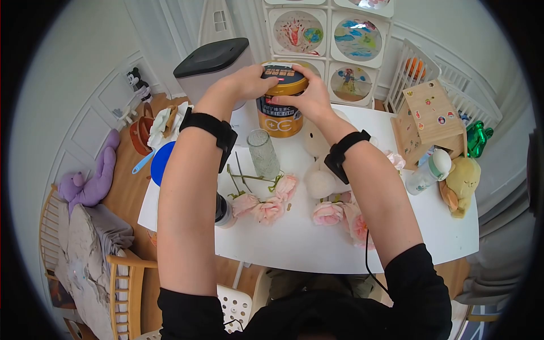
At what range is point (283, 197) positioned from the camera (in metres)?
0.444

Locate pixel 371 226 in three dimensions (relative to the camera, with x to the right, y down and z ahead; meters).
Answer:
(0.143, 0.081, 0.223)

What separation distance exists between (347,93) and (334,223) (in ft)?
5.005

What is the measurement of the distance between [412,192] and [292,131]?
1.384 ft

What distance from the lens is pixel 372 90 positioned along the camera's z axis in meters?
1.317

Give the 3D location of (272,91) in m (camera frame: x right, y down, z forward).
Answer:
(-0.007, -0.166, 0.330)

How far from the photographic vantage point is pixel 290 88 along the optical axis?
0.323m

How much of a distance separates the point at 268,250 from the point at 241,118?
0.368 m

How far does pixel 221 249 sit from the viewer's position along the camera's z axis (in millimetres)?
434

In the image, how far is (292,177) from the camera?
18.04 inches

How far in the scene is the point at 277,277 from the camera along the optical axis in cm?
54.3

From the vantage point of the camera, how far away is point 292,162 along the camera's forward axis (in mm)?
526

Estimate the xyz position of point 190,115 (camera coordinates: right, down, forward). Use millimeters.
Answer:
(-98, -65, 176)

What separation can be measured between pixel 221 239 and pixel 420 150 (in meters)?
0.646

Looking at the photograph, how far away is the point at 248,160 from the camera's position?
558 mm

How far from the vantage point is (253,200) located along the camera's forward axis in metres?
0.442
